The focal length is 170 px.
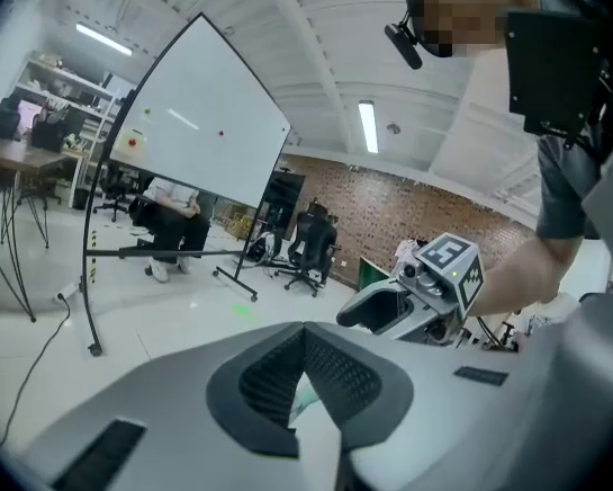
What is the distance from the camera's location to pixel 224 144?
3.389ft

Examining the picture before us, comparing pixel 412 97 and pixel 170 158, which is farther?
pixel 412 97

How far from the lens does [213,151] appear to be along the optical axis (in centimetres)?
98.0

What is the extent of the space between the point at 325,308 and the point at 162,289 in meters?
1.955

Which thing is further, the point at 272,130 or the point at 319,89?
the point at 319,89

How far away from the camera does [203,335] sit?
1.060 meters

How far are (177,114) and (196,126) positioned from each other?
5.80 inches

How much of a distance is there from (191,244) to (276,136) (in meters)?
1.395

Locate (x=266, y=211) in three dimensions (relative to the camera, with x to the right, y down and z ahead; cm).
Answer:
(-98.7, -83.2, 400.1)

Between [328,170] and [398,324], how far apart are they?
4.510m

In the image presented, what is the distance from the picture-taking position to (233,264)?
8.329 ft

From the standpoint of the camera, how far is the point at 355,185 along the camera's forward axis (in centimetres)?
389.7

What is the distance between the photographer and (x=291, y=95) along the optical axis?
2694mm

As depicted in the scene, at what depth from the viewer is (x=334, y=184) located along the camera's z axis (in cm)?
410.6

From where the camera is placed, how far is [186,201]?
1454mm

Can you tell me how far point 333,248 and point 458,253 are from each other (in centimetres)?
249.2

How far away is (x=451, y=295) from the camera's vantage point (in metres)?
0.176

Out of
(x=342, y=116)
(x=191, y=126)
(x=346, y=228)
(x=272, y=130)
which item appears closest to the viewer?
(x=191, y=126)

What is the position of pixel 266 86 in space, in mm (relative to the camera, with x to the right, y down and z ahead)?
(-824, -3211, 2561)

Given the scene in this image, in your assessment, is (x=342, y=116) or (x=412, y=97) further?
(x=342, y=116)

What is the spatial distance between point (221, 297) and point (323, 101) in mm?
3709

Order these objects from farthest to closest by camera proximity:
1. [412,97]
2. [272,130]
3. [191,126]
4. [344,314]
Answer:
1. [412,97]
2. [272,130]
3. [191,126]
4. [344,314]

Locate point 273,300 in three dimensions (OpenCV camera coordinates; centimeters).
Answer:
(-39.6, 67.0, 201.6)
